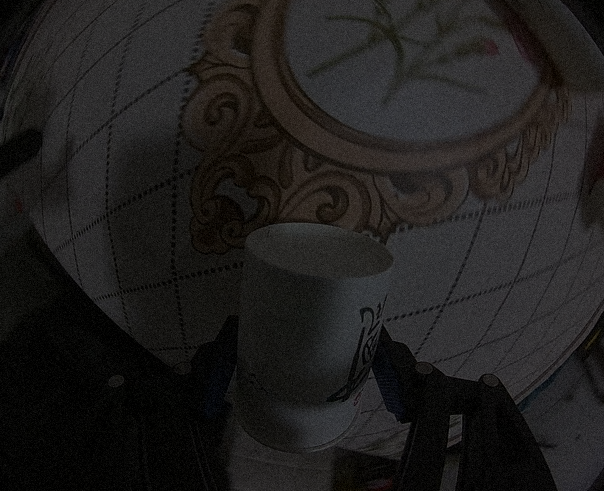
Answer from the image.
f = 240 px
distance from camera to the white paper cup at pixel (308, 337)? roughly 6.6 cm
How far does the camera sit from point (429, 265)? roughly 10.9 cm
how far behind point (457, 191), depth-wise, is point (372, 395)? roughly 6.2 cm
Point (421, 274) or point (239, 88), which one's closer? point (239, 88)
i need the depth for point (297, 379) roughly 7.0 cm
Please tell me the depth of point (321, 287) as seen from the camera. roughly 6.3 cm
